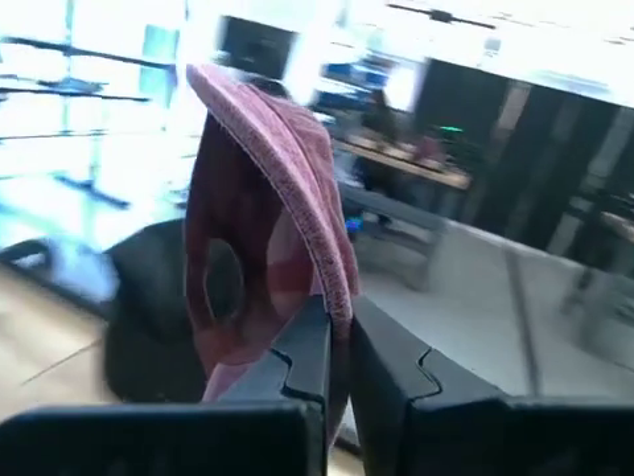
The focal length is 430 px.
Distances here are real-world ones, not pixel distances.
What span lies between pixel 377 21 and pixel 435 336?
2191 mm

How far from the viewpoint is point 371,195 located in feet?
10.63

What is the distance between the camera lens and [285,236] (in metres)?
0.11

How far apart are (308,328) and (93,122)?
4.23 m

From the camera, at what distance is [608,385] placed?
100.76 inches

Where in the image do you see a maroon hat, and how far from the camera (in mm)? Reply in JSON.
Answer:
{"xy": [295, 179], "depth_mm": 87}

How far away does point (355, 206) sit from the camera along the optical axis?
3.22 m

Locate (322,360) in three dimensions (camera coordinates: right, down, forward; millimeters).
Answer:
(1, 20, 71)

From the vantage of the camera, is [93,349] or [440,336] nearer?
[93,349]

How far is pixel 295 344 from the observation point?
76 millimetres

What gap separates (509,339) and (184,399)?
9.157 feet

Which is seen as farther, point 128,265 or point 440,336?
point 440,336

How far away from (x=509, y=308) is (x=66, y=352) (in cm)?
333.7

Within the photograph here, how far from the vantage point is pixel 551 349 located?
9.250 feet

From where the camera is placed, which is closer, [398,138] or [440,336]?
[440,336]

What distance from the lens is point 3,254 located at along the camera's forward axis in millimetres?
647

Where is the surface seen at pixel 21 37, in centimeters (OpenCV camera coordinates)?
(-228.2, -154.7, 320.2)

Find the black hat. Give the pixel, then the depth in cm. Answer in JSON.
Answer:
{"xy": [147, 336], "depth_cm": 38.7}

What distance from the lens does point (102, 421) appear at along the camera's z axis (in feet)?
0.11
